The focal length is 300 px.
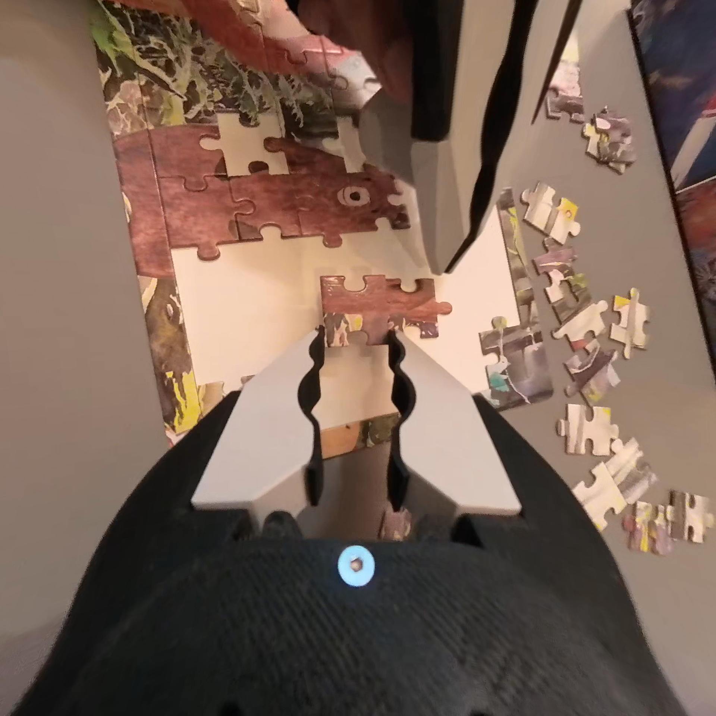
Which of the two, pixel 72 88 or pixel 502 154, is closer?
pixel 502 154

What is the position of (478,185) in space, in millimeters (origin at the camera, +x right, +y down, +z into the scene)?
(51, -73, 127)

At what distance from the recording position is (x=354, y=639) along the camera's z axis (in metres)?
0.042

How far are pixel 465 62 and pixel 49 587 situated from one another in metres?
0.241

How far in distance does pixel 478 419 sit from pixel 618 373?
186 millimetres

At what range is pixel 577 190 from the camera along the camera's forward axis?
0.206 meters

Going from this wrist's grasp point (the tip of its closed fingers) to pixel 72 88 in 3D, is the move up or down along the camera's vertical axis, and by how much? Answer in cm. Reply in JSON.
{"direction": "up", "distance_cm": 10.9}

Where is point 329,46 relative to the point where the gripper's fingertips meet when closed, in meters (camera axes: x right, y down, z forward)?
(-0.016, -0.161, 0.017)

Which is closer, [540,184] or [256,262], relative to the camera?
[256,262]

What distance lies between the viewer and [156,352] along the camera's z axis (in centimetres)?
13.9

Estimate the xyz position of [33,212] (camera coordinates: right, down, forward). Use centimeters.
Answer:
(-14.2, -6.4, 13.1)

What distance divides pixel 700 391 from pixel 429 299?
0.730 ft

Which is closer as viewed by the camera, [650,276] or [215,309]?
[215,309]

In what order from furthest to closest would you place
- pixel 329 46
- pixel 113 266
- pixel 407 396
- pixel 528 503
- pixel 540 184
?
1. pixel 540 184
2. pixel 329 46
3. pixel 113 266
4. pixel 407 396
5. pixel 528 503

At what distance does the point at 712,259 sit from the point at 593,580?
0.951ft

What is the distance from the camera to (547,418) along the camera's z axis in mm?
188

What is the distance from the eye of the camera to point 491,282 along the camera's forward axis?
7.30 inches

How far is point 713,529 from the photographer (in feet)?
0.700

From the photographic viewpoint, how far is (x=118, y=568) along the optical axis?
5.3 centimetres

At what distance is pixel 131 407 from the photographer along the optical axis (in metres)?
0.135

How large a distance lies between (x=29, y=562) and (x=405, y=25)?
24.0 cm

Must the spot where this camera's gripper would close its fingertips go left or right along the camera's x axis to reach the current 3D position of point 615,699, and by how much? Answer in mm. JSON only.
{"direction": "right", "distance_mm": 32}

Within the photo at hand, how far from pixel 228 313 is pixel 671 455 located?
302 millimetres

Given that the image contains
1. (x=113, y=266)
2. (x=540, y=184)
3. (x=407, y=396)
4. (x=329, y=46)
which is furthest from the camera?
(x=540, y=184)

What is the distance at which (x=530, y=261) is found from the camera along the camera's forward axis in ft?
0.635

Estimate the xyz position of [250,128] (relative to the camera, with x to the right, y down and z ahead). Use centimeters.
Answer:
(-5.6, -12.0, 15.6)

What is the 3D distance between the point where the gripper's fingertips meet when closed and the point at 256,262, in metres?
0.062
